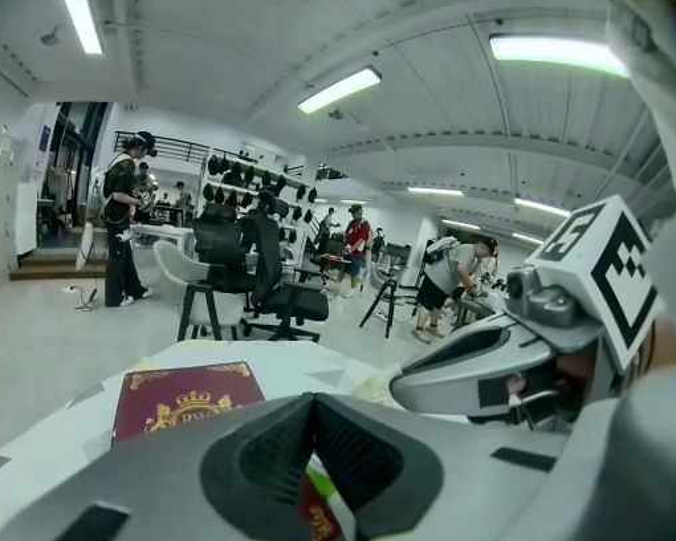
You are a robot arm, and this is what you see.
closer to camera (the surface at 175,326 vs the surface at 214,169) = The surface at 175,326.
the surface at 285,116 camera depth = 290 centimeters.
the surface at 296,134 vs the surface at 233,179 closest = The surface at 233,179.
